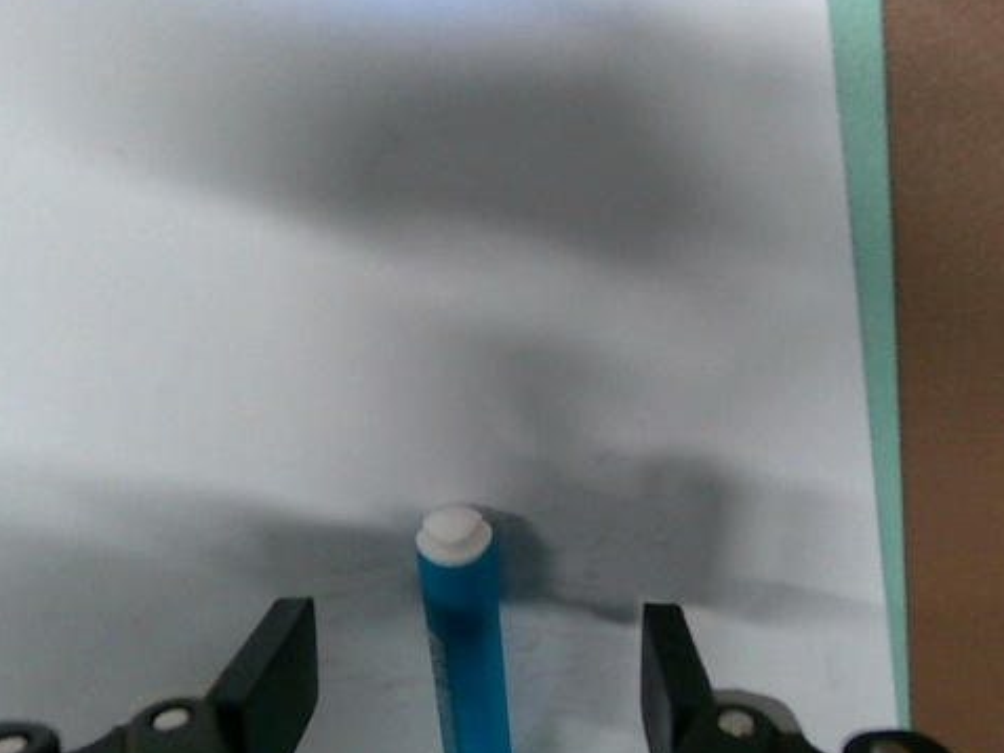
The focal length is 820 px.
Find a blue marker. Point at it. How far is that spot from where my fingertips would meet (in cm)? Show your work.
Where the fingertips would meet: pixel (484, 643), depth: about 16.4 cm
Blue marker: pixel (466, 672), depth: about 16.9 cm
Ahead = object depth - fingertip depth = 16.9 - 16.4 = 0.5 cm
Right of the fingertips: about -0.4 cm
Down from the fingertips: about 0.8 cm
Distance = sqrt(ahead^2 + right^2 + down^2) = sqrt(0.5^2 + (-0.4)^2 + 0.8^2) = 1.0 cm
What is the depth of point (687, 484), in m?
0.166
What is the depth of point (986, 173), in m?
0.144
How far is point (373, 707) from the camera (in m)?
0.190
